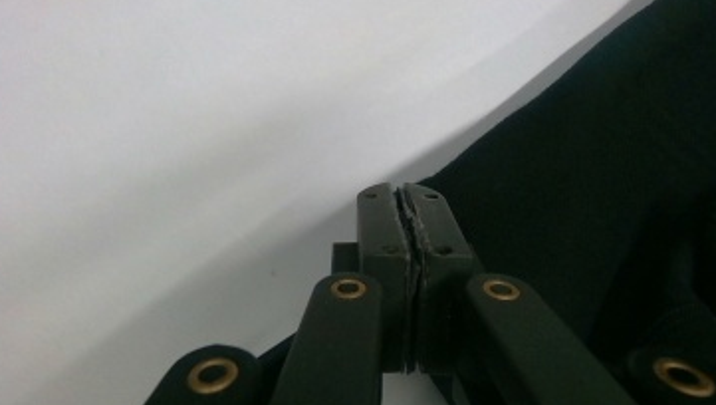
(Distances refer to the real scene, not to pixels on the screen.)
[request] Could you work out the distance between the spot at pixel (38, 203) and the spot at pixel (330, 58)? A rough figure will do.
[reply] 5 inches.
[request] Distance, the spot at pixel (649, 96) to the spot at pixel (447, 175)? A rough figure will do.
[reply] 5 inches.
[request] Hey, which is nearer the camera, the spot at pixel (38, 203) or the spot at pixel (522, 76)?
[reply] The spot at pixel (38, 203).
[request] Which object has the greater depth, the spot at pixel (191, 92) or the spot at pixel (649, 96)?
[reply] The spot at pixel (649, 96).
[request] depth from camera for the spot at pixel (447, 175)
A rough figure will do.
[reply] 7 inches.
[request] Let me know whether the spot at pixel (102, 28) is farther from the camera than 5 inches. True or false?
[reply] True.
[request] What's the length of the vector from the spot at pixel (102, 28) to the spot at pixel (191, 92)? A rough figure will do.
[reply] 2 inches.
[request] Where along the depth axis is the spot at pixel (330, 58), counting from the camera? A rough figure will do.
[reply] 8 inches.
